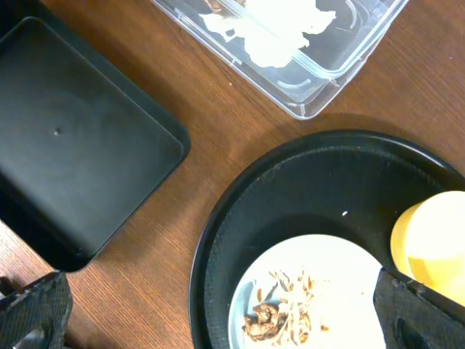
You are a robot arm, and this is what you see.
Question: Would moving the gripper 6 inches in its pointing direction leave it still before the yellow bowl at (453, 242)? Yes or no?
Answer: yes

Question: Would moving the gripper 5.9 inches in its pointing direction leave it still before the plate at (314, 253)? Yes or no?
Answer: yes

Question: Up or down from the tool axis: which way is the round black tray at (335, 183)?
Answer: down

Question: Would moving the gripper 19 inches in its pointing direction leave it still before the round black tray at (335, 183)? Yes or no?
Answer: no

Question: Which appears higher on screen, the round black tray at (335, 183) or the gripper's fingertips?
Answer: the round black tray at (335, 183)

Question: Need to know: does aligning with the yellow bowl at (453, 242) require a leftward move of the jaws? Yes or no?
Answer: no

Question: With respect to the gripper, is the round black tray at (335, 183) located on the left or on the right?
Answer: right

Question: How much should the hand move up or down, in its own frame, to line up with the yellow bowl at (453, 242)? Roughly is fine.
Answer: down 15 centimeters

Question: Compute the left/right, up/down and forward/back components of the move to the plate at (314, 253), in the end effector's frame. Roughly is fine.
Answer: right 10 centimeters; down 16 centimeters; forward 20 centimeters

